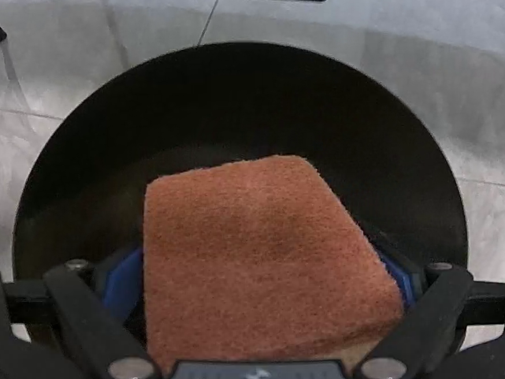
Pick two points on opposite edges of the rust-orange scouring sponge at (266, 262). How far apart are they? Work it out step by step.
Real size ≈ 6.2 cm
Endpoints: (144, 266), (379, 259)
Apparent size = √((379 - 144)² + (266 - 259)²) = 235 px
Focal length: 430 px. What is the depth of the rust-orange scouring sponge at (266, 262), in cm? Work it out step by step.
Depth = focal length · real size / apparent size = 430 · 6.2 / 235 = 11.3 cm
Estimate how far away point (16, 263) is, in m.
0.17
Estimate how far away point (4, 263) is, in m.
0.43
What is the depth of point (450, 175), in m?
0.19
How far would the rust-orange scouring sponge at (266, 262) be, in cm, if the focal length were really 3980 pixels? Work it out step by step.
Depth = focal length · real size / apparent size = 3980 · 6.2 / 235 = 105.0 cm
